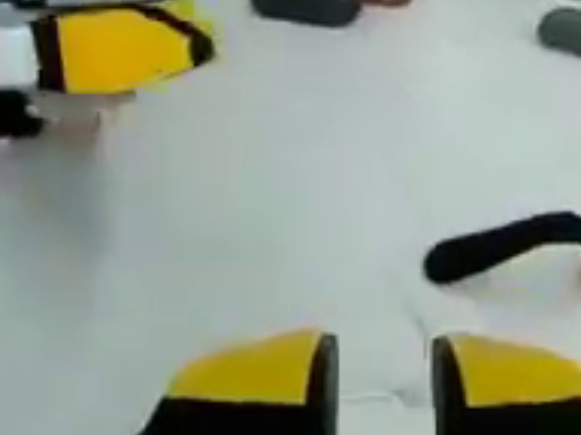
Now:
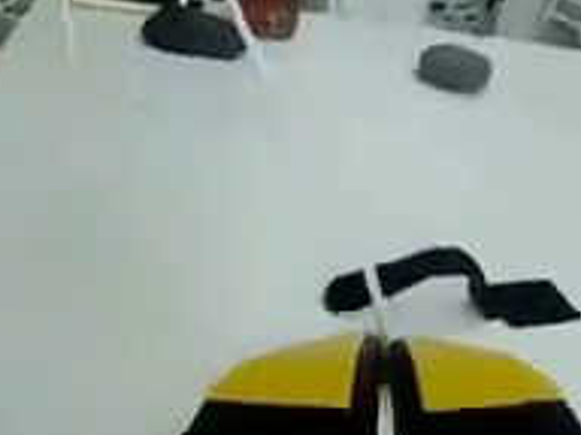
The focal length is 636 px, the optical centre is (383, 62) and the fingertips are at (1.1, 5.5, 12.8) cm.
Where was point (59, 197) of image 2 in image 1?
[148, 163]
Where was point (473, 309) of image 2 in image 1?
out of view
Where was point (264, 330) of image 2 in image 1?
[356, 300]
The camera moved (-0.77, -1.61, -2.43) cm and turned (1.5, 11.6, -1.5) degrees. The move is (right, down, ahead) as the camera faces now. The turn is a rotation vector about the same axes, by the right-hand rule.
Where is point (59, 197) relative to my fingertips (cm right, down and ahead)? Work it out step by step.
Same point in image 1: (148, 163)
Lens distortion: too large to triangulate
Estimated depth ≈ 28.6 cm
Right of the camera ≈ -16.4 cm
Down from the camera ≈ 6.8 cm
Offset = (right, down, depth) - fingertips = (-16.4, 6.8, 28.6) - (1.1, 5.5, 12.8) = (-17.5, 1.3, 15.8) cm
Between the fingers? no
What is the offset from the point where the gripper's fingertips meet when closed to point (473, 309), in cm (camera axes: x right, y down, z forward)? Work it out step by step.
Same point in image 1: out of view, so can't triangulate
Estimated depth ≈ 28.2 cm
Right of the camera ≈ 4.2 cm
Down from the camera ≈ 11.7 cm
Offset = (right, down, depth) - fingertips = (4.2, 11.7, 28.2) - (1.1, 5.5, 12.8) = (3.1, 6.2, 15.4) cm
Between the fingers? no
